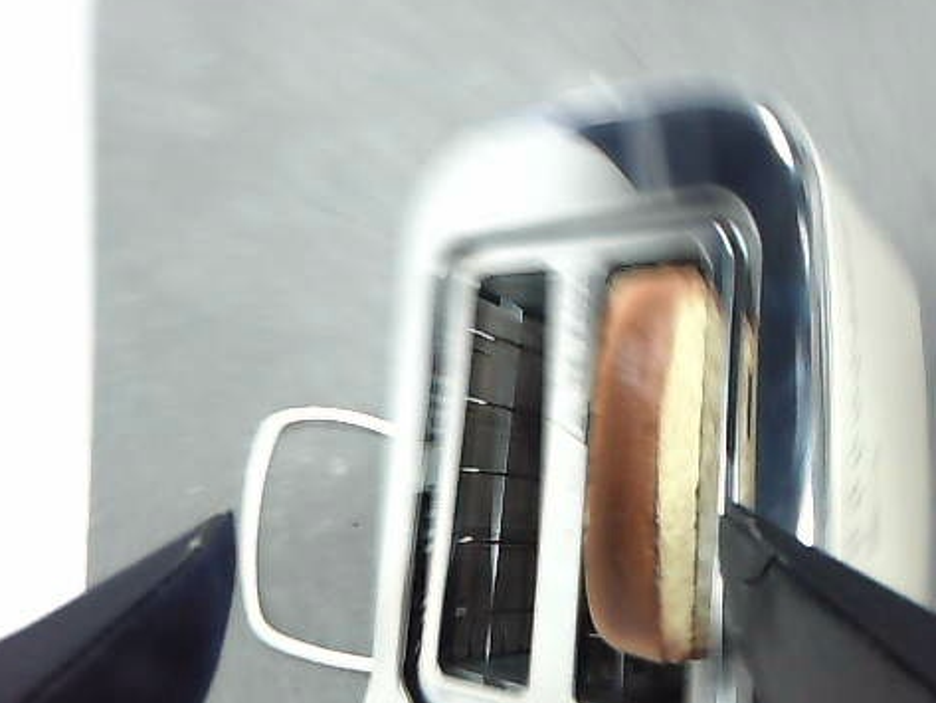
The approach depth from the fingertips to the toaster is about 16.6 centimeters.
The off-center distance of the bread from the gripper centerline is 4.6 centimeters to the right.
Looking down the gripper's axis, the fingertips are behind the bread by 9.7 centimeters.
The side of the gripper that the toaster is on is the right.
